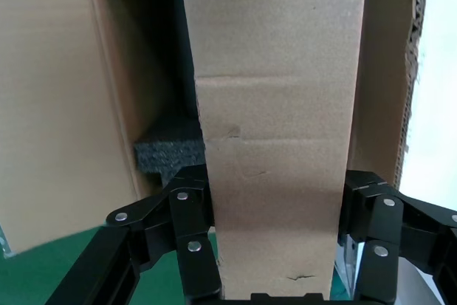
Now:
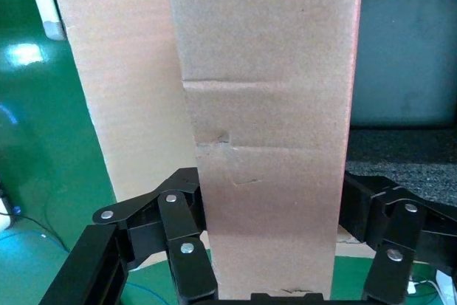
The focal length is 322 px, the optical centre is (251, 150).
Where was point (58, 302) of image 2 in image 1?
on the gripper
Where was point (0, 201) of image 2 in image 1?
out of view
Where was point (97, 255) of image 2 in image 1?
on the gripper
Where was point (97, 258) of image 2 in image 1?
on the gripper
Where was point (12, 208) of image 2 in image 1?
out of view
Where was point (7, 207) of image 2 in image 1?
out of view
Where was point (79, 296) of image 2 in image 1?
on the gripper
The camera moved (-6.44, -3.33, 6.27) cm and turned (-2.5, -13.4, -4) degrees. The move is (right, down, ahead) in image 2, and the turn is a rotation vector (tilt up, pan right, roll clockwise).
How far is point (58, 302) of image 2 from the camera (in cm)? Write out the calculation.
Same point in image 1: it moves with the camera, so can't triangulate
Estimated depth ≈ 7.8 cm
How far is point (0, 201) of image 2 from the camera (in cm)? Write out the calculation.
Same point in image 1: out of view, so can't triangulate
Estimated depth ≈ 142.0 cm
